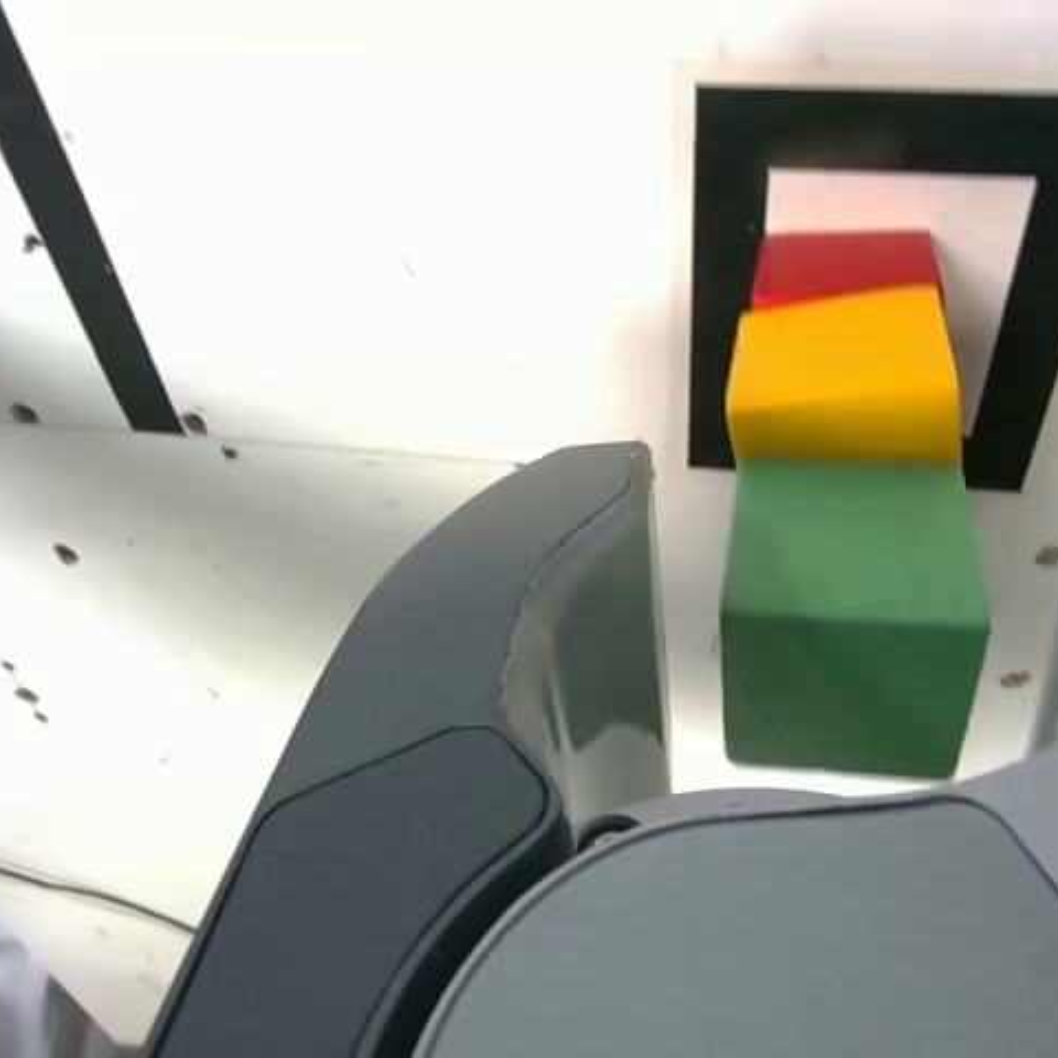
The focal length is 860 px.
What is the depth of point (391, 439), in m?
0.273
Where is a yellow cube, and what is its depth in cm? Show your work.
Pixel: (836, 375)
Edge pixels: (730, 375), (955, 375)
Size in pixels = 955 - 730 = 225 px
Actual size ~ 4.0 cm
Distance = focal length * actual size / size in pixels = 860 * 4.0 / 225 = 15.3 cm
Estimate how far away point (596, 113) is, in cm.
20.2
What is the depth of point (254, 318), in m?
0.253
